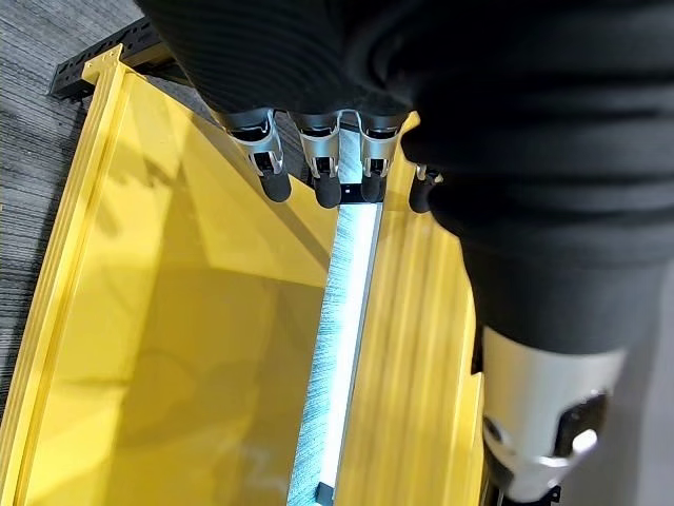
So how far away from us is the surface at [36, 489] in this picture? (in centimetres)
The depth is 27.8 centimetres.

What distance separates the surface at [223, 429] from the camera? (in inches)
I'd estimate 17.7 inches.

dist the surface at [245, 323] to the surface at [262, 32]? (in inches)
I get 17.2 inches.

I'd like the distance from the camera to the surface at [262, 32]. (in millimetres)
Roughly 60 millimetres.

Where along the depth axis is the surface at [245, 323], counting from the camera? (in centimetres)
It's 46.2 centimetres away.

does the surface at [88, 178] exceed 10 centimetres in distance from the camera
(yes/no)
Yes

